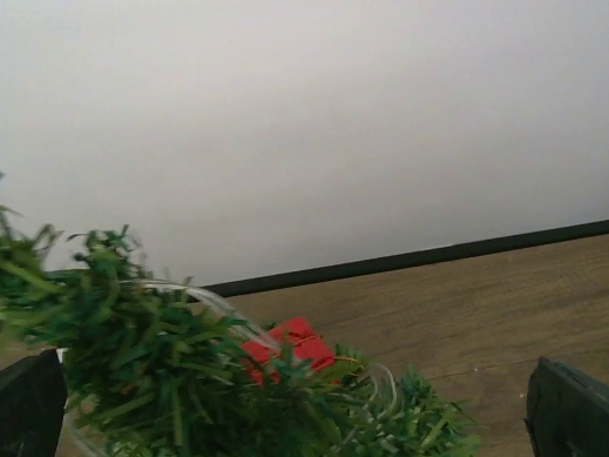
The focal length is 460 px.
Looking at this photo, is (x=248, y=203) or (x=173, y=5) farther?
(x=248, y=203)

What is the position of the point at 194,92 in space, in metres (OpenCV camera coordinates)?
(-0.118, -0.145, 0.486)

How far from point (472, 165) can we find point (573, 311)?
0.741 ft

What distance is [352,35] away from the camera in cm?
46.1

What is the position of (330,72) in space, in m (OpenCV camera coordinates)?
(0.028, -0.167, 0.486)

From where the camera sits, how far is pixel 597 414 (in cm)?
7.6

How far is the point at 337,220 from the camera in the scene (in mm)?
643

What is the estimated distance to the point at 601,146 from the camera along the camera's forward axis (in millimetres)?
597

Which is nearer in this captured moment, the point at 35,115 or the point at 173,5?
the point at 173,5

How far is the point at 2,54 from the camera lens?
438 mm

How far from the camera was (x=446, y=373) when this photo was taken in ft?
1.789

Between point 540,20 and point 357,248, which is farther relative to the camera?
point 357,248

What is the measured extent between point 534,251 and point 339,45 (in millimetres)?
412

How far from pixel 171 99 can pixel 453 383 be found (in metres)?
0.453

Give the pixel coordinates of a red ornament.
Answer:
(290, 348)

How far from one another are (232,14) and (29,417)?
16.80 inches

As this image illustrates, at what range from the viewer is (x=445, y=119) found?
1.781 feet

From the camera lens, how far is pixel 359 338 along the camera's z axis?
23.40 inches
